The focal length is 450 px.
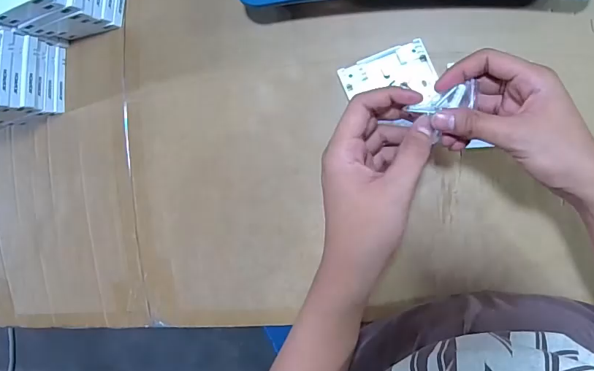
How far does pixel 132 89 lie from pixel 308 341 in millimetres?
355

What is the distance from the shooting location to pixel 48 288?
550 mm

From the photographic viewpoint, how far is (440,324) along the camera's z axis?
1.135 ft

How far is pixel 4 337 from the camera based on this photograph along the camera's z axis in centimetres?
153.3

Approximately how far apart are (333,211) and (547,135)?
166mm

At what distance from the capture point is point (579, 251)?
0.393 meters

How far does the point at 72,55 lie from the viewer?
20.40 inches

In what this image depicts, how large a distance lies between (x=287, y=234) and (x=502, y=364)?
0.261 metres

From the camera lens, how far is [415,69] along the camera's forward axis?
1.382ft

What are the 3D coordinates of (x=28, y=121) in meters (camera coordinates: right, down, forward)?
(-0.371, -0.105, 0.539)

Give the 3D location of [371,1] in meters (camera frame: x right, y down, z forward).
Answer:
(0.067, -0.191, 0.432)

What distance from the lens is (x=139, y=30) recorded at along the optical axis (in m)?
0.499

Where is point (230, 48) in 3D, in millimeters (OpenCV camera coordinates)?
(-76, -151, 475)

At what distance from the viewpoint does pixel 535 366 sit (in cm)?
25.7

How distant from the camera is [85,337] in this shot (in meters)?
1.441
